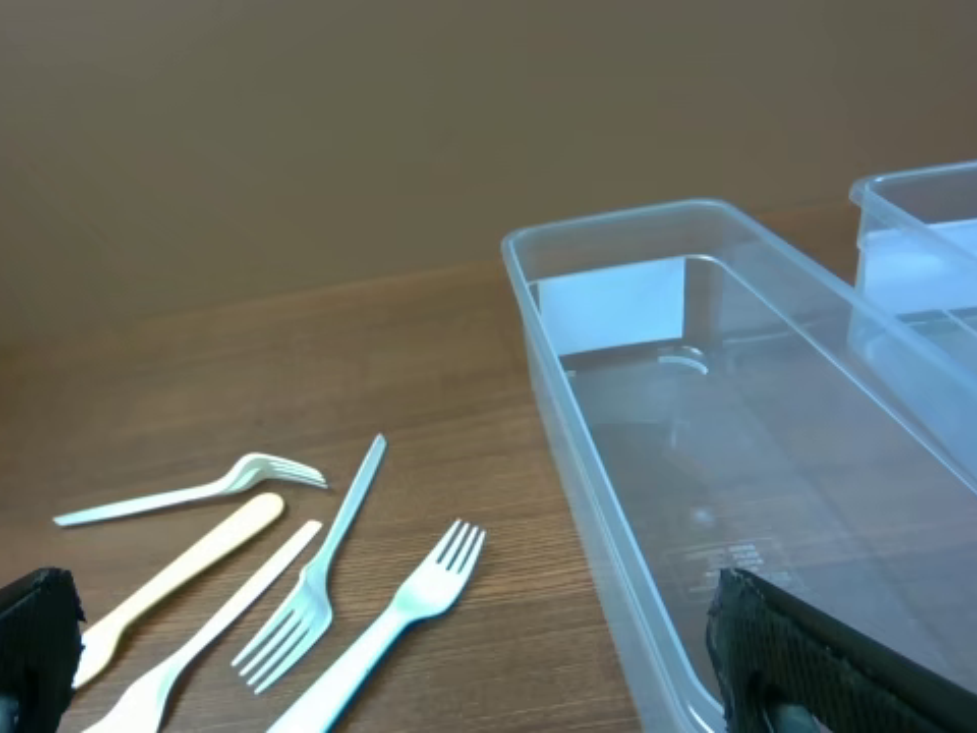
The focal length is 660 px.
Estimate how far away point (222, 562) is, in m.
0.34
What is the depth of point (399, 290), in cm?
59.2
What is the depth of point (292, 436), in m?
0.43
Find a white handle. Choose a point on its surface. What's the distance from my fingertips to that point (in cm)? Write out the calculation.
Where the fingertips would meet: at (391, 603), depth ≈ 9.5 cm
White handle: at (259, 512), depth ≈ 36.9 cm
Forward = object depth - fingertip depth = 36.9 - 9.5 = 27.4 cm
Right of the fingertips ≈ -7.6 cm
Down from the fingertips ≈ 4.6 cm
Distance = √(forward² + right² + down²) = √(27.4² + (-7.6)² + 4.6²) = 28.8 cm
